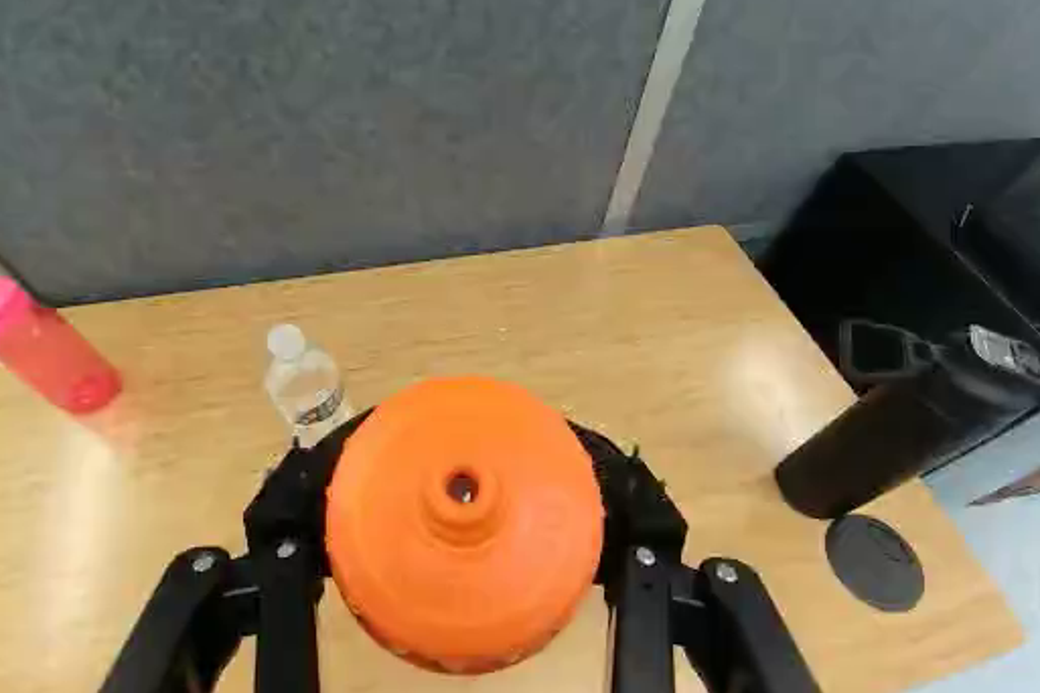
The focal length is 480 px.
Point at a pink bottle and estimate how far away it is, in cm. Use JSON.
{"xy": [33, 343], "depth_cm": 45.7}
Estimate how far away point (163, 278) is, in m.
0.664
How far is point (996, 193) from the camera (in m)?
0.657
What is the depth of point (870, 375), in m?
0.345
